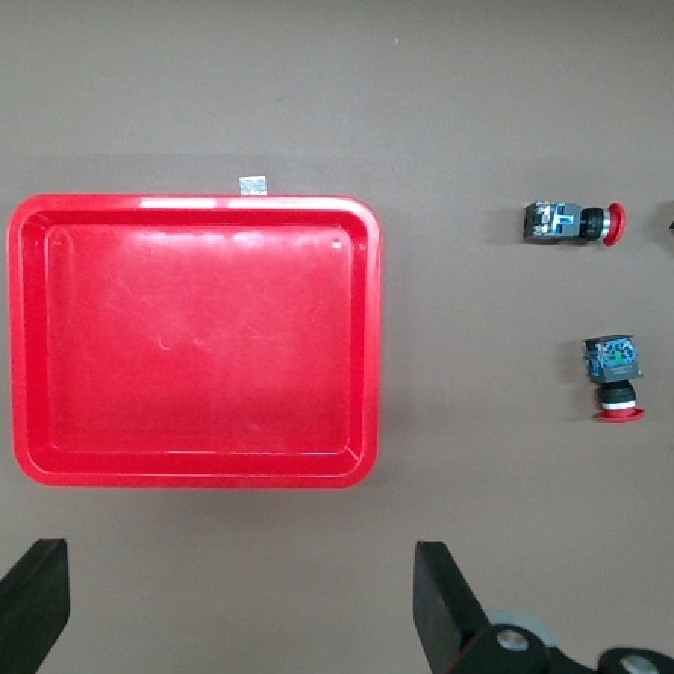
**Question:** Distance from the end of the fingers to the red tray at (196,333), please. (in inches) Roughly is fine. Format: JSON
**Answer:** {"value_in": 16}

